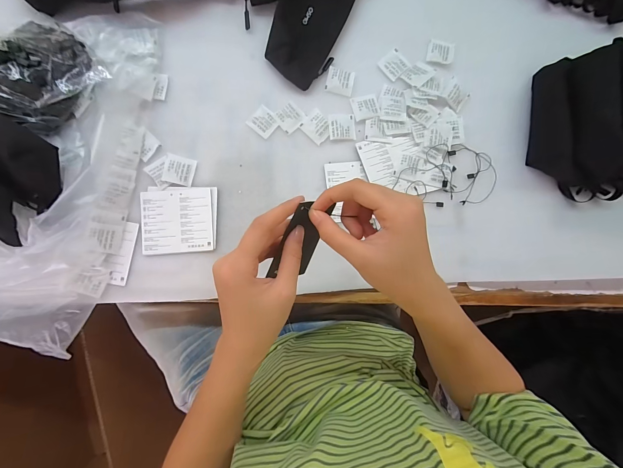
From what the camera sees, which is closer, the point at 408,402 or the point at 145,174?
the point at 408,402

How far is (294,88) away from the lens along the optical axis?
0.415 m

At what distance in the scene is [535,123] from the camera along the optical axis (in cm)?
42.2

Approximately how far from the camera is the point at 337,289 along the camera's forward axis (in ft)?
1.240

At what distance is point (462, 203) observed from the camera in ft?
1.376

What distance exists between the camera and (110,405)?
0.544 m

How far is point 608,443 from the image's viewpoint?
0.604 m

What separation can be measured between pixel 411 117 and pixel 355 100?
0.294 feet

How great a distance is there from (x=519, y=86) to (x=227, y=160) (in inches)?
18.95

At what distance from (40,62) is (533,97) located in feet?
2.306

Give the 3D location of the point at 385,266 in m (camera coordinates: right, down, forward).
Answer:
(0.056, 0.025, 0.209)

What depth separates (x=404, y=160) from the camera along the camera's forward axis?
1.369ft

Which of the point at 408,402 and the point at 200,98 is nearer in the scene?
the point at 408,402

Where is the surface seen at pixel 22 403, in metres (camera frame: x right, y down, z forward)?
(-0.780, 0.459, 0.737)

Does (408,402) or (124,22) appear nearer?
(408,402)

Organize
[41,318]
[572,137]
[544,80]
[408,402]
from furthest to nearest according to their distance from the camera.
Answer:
[544,80] → [572,137] → [41,318] → [408,402]

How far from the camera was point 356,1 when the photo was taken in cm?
42.8

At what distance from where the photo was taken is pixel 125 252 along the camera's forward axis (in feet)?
1.278

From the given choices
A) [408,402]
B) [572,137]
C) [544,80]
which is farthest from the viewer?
[544,80]

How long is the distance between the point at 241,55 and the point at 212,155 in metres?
0.164

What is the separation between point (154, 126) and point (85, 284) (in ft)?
0.786

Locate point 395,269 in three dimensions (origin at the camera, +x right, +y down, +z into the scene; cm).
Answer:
(6.4, 2.7, 20.7)

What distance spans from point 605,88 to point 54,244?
2.428 ft
